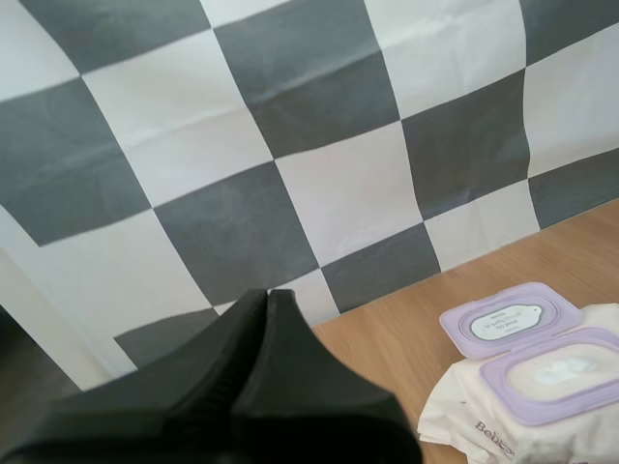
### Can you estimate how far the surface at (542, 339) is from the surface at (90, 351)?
roughly 530 millimetres

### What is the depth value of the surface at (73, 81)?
369 millimetres.

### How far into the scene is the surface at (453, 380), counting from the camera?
I'd estimate 310 millimetres.

